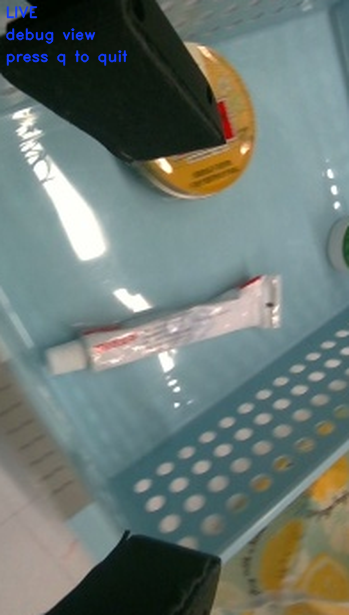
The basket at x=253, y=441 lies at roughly 20.5 centimeters from the camera.
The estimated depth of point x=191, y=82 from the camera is 6.9 centimeters.
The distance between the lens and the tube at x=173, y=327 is 20.4 centimeters.
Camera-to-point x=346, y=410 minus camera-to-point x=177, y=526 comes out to 2.7 centimeters.
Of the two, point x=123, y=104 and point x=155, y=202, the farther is point x=155, y=202.
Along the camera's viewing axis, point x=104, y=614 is 6.7 centimeters out.
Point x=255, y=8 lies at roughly 18.8 centimeters from the camera.
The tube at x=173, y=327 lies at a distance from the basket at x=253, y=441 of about 7.5 centimeters.
